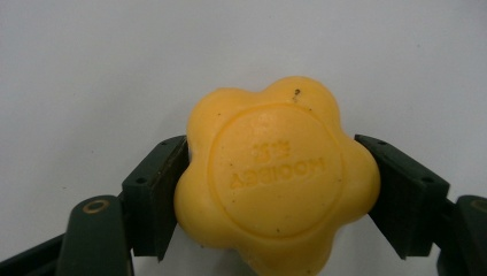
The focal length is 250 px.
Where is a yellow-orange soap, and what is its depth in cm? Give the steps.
Position in the image: (279, 181)
Opposite edges: (210, 246), (332, 96)
Span in the image = √((332 − 210)² + (246 − 96)²) = 193 px
Real span ≈ 5.2 cm
Depth = focal length × real span ÷ span in the image = 250 × 5.2 ÷ 193 = 6.7 cm
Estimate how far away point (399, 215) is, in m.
0.071
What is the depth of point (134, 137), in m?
0.109
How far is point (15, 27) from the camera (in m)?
0.122
